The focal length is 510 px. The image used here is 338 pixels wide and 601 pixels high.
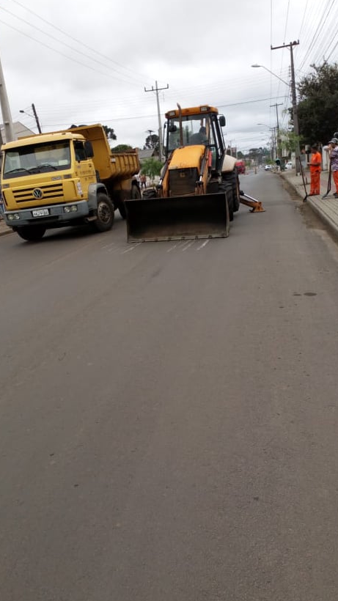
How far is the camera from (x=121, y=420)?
11.8ft

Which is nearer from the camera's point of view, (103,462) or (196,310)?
(103,462)

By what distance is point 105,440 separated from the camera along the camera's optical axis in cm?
337

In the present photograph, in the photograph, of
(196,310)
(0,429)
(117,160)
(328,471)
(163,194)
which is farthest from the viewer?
(117,160)

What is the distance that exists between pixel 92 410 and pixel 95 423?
0.20 meters

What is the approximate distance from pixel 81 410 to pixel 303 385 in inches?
66.6

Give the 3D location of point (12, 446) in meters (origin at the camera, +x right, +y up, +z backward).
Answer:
(-1.05, -0.98, -3.40)

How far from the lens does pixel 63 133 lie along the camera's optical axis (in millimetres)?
12974

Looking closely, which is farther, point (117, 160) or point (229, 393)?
point (117, 160)

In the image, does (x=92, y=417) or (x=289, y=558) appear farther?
(x=92, y=417)

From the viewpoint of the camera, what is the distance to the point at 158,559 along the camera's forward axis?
7.72 feet

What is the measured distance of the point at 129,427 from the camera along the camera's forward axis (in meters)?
3.49

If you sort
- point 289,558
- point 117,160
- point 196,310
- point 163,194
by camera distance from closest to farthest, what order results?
point 289,558, point 196,310, point 163,194, point 117,160

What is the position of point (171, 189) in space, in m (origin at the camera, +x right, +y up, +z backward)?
(0.05, 2.69, -12.30)

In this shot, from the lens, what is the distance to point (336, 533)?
244 centimetres

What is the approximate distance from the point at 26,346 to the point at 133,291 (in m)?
2.20

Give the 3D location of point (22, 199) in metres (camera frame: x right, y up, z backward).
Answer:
(-3.63, 2.49, -12.50)

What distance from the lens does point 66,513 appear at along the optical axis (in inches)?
107

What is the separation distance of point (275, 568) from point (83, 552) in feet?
2.92

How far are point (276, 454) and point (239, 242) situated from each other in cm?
760

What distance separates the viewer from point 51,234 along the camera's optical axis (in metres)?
15.4

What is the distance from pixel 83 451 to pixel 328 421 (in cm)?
161

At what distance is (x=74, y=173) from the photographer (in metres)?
12.4
